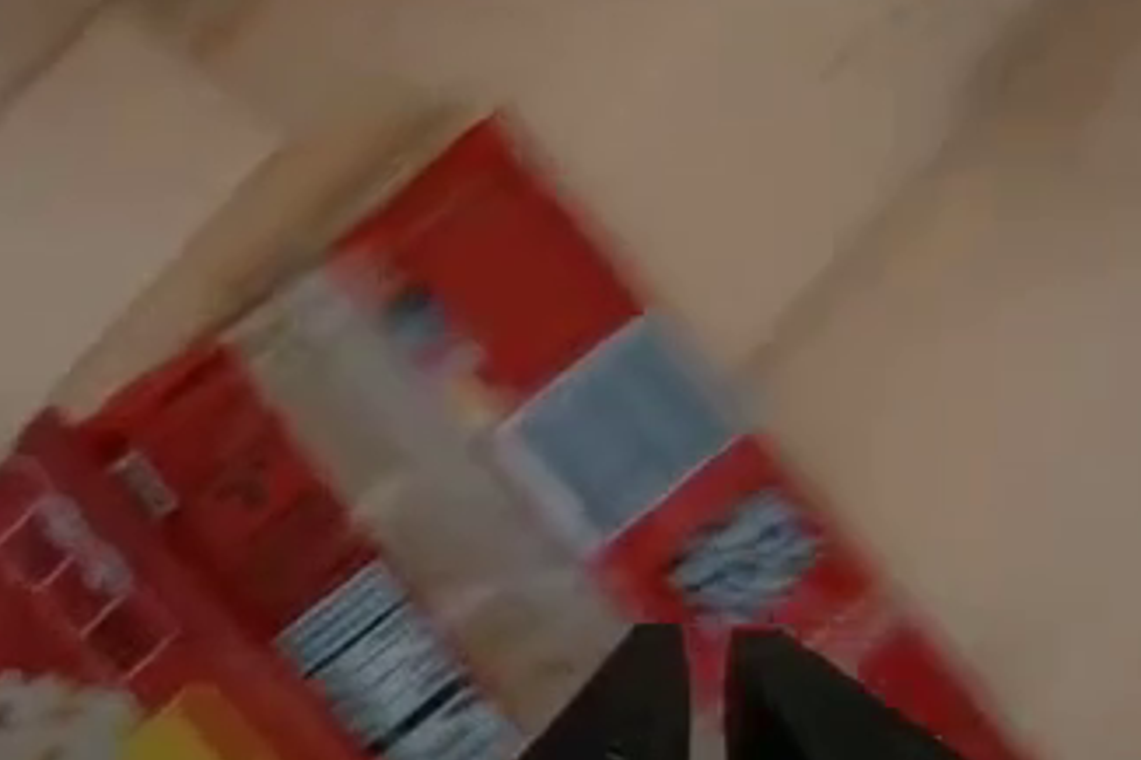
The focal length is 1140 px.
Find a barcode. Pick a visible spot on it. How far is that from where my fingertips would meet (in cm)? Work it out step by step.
Where the fingertips would meet: at (718, 677), depth ≈ 11.0 cm
Barcode: at (624, 429), depth ≈ 22.4 cm
Ahead = object depth - fingertip depth = 22.4 - 11.0 = 11.4 cm
Right of the fingertips ≈ -0.8 cm
Down from the fingertips ≈ -2.9 cm
Total distance = √(ahead² + right² + down²) = √(11.4² + (-0.8)² + (-2.9)²) = 11.8 cm
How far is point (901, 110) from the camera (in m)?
0.246
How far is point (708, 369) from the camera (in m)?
0.233
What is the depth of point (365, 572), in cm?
21.5
